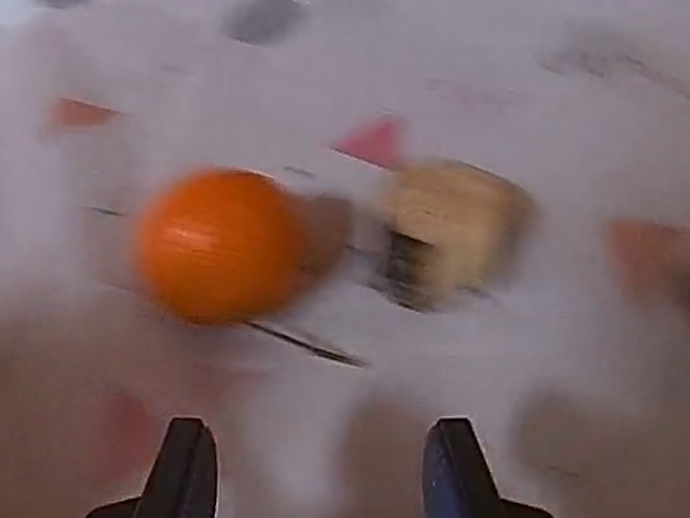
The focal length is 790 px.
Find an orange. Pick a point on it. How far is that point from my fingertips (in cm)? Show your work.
Where the fingertips would meet: pixel (321, 445), depth ≈ 12.9 cm
Orange: pixel (224, 234), depth ≈ 18.4 cm
Ahead = object depth - fingertip depth = 18.4 - 12.9 = 5.5 cm
Right of the fingertips ≈ -2.2 cm
Down from the fingertips ≈ -3.5 cm
Straight-line distance = √(ahead² + right² + down²) = √(5.5² + (-2.2)² + (-3.5)²) = 6.9 cm
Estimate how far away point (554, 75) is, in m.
0.255
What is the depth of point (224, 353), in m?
0.194
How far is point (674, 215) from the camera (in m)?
0.203
